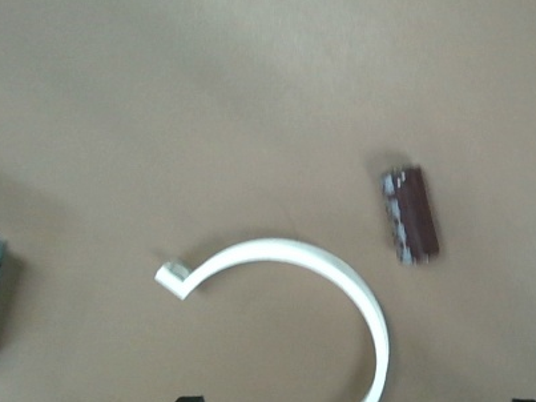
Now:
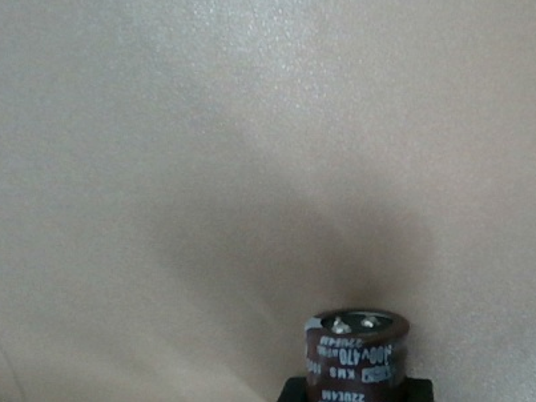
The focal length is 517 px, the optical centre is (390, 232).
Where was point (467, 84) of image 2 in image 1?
[462, 51]
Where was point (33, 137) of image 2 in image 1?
[283, 113]
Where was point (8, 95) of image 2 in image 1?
[271, 97]
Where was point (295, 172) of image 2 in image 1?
[393, 106]
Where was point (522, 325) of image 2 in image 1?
[509, 158]
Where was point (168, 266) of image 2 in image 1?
[345, 158]
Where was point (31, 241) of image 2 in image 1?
[288, 158]
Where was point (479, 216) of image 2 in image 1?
[479, 110]
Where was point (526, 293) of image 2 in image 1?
[508, 142]
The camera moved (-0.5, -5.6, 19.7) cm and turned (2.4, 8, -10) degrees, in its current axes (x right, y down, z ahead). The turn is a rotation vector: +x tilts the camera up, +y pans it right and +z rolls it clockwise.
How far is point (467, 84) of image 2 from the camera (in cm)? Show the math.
Same point in image 1: (462, 51)
Lens distortion: small
Corrected for the turn = (462, 51) rotated by (-2.4, -8, 10) degrees = (417, 86)
Disparity in x = 417 − 467 = -50 px
Pixels from centre = 417 − 390 = 27 px
Depth = (focal length × move right − pixels from centre × move ahead) ÷ disparity = (517 × (-0.5) − 27 × 19.7) ÷ (-50) = (-258.5 − 531.9) ÷ (-50) = -790.4 ÷ (-50) = 15.8 cm
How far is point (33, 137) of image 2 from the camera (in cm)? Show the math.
Same point in image 1: (283, 113)
Lens distortion: small
Corrected for the turn = (283, 113) rotated by (-2.4, -8, 10) degrees = (228, 108)
Disparity in x = 228 − 33 = 195 px
Pixels from centre = 228 − 390 = -162 px
Depth = (focal length × move right − pixels from centre × move ahead) ÷ disparity = (517 × (-0.5) − (-162) × 19.7) ÷ 195 = (-258.5 − (-3191.4)) ÷ 195 = 2932.9 ÷ 195 = 15.0 cm
